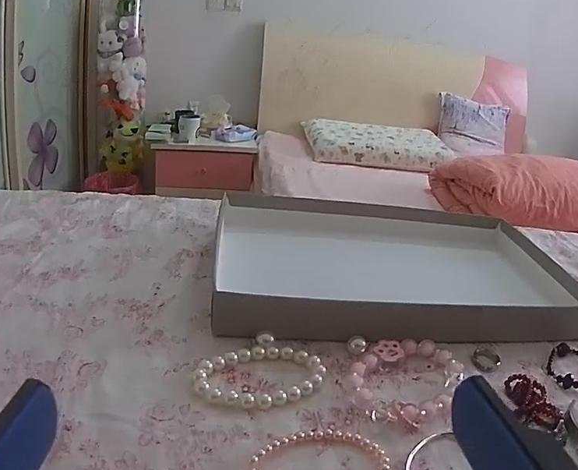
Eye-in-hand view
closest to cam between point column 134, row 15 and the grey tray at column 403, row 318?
the grey tray at column 403, row 318

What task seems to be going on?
Possibly putting jewelry into the box

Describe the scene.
A bedroom is seen from above a surface covered with floral fabric, where beaded bracelets and other jewelry lie in front of a shallow, empty box. Behind it are a bed with pink bedding and pillows, a nightstand holding small items, and a tall clear column of plush toys. Two dark blue gripper tips show at the lower edges.

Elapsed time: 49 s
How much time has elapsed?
49 seconds

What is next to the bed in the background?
A nightstand with a pinkish-red drawer is next to the bed.

